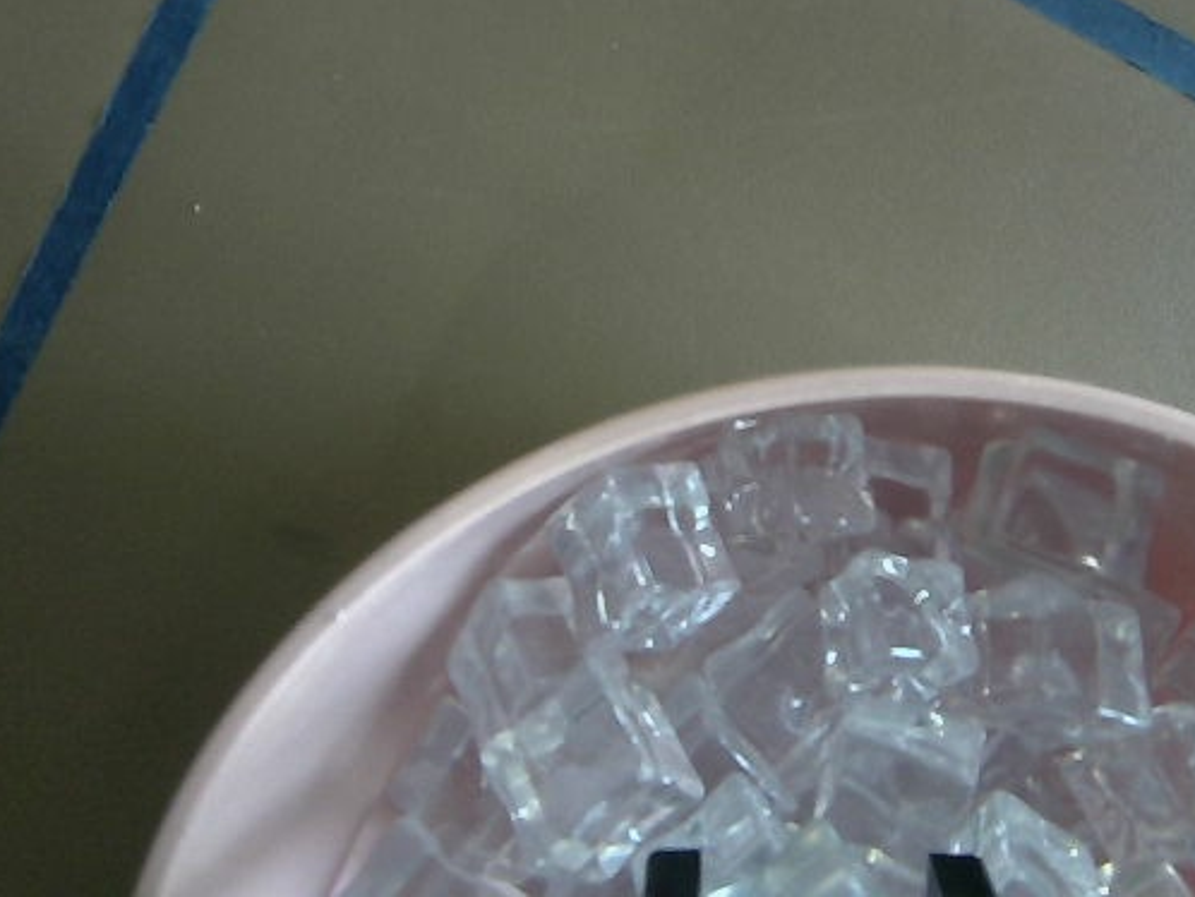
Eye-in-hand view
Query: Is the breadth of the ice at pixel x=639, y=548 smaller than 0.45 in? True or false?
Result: False
